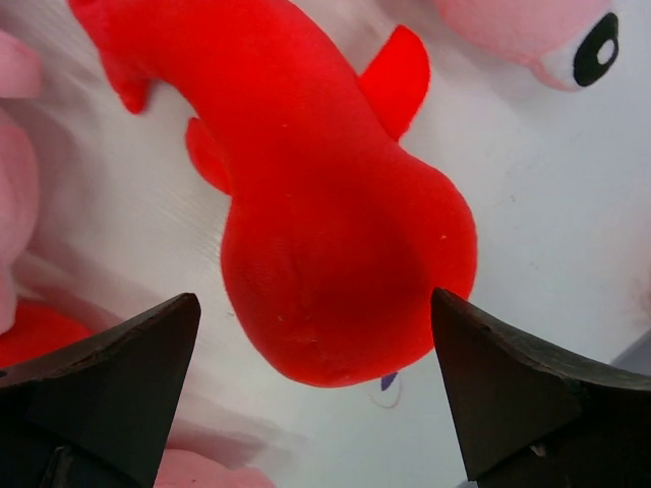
Input: In the camera's view, which way, left or right, should the pink animal at pixel column 564, row 40 be pushed to move it away from the gripper?
(1) left
(2) right
Output: (2)
Input: To push the pink animal at pixel column 564, row 40 aside, should the gripper travel along the left or right part of the frame?
(1) right
(2) left
Output: (1)
